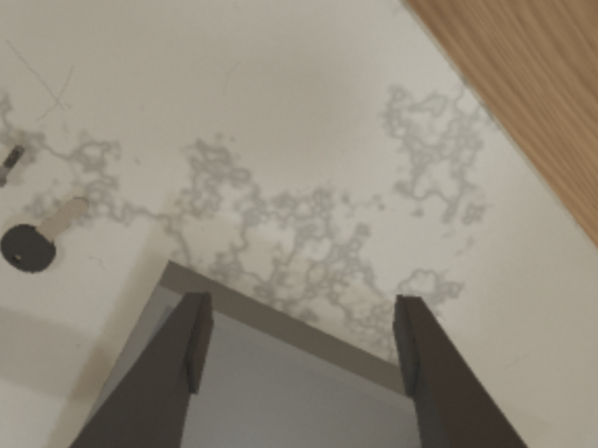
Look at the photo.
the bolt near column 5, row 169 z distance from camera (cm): 23.1
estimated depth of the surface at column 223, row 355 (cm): 27.3
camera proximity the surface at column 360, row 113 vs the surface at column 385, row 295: surface at column 360, row 113
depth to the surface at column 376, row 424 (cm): 29.1
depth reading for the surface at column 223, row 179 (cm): 23.7
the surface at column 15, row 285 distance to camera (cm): 26.1
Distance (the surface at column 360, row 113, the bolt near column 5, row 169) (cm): 14.1
